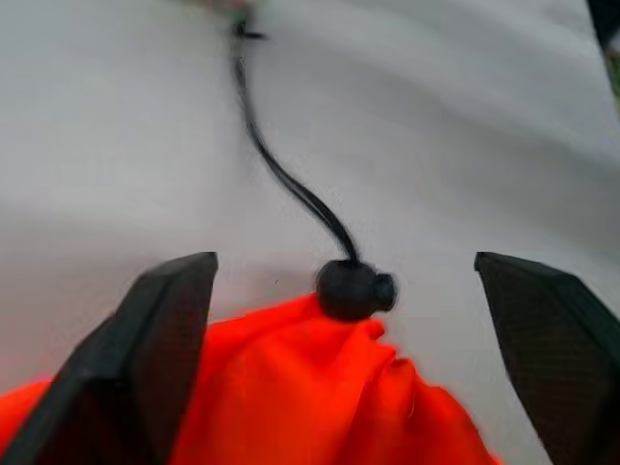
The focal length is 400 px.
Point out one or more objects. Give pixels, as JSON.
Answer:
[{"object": "black cord stopper", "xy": [353, 288]}]

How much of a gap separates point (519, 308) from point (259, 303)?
6.9 centimetres

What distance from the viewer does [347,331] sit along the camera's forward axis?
4.22 inches

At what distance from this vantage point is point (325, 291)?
0.111 m

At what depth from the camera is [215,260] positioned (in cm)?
10.4

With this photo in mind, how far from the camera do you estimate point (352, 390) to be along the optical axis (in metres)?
0.095

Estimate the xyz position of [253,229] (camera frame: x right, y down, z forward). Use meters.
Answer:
(-0.019, -0.001, 0.136)

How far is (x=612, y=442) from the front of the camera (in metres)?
0.060

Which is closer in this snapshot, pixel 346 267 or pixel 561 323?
pixel 561 323

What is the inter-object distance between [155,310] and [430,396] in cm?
7.4

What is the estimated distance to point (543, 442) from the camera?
2.90 inches

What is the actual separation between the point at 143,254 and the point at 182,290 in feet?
0.164

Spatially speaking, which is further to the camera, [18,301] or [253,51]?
[253,51]

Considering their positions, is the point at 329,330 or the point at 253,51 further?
the point at 253,51

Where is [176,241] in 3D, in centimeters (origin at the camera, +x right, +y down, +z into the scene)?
(-4.2, 0.3, 12.6)

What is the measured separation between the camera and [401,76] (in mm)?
220

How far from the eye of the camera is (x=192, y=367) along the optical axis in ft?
0.262

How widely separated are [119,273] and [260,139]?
0.076 m
